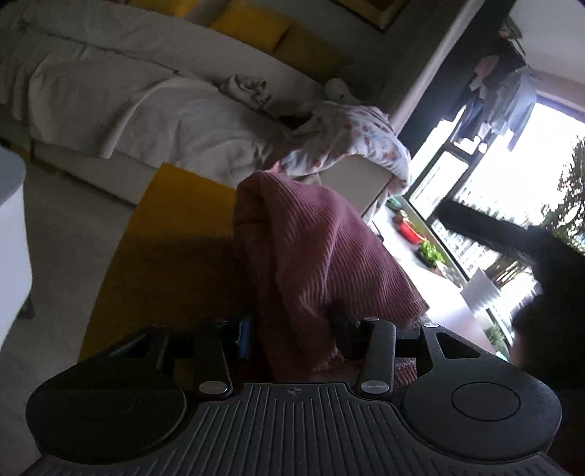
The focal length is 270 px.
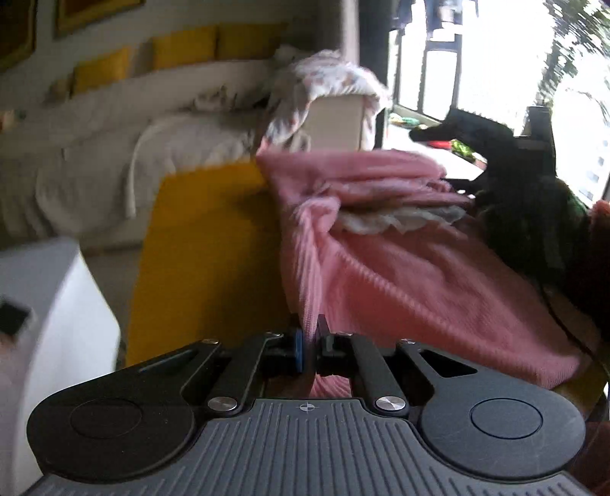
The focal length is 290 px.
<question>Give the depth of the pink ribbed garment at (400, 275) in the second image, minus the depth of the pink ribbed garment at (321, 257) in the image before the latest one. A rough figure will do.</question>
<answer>3 inches</answer>
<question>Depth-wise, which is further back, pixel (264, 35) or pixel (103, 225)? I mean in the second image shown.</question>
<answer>Pixel (264, 35)</answer>
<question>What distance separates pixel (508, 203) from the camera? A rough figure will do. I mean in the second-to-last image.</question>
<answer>77 inches</answer>
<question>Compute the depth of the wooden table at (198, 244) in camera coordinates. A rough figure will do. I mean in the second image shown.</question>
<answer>11 inches</answer>
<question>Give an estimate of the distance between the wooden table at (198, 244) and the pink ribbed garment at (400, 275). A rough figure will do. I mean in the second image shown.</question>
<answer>7 inches</answer>
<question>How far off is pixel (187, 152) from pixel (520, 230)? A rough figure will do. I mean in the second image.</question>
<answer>38 inches</answer>
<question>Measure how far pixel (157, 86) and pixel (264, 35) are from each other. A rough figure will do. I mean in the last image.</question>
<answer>25 inches</answer>
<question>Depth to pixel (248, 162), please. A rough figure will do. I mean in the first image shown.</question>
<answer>31 inches</answer>
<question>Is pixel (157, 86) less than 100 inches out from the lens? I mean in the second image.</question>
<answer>Yes</answer>
